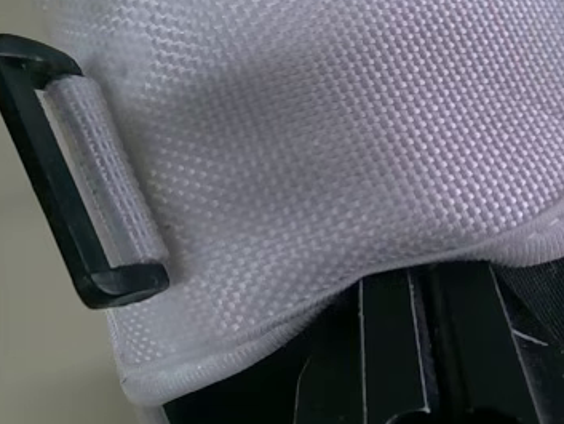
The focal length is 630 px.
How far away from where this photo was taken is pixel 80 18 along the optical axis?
0.274 feet

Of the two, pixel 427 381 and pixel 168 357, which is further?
pixel 168 357

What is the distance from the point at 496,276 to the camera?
0.243 ft

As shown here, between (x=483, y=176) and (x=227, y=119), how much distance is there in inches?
1.27

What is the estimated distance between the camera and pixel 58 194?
0.222ft

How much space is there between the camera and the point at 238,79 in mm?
78

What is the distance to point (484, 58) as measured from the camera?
7.9 centimetres

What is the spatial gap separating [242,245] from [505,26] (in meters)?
0.046

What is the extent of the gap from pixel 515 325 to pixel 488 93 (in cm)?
3.0

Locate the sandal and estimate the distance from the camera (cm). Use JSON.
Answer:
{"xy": [329, 53], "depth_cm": 7.7}

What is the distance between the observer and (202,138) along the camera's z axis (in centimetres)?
7.9

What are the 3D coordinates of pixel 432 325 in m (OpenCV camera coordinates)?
(0.017, 0.013, 0.069)

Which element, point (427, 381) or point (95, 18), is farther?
point (95, 18)

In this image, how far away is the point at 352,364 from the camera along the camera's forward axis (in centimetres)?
6.8

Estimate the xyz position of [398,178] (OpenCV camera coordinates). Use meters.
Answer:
(0.014, -0.004, 0.074)

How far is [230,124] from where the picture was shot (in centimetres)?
7.8

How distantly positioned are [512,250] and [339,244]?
0.071 ft
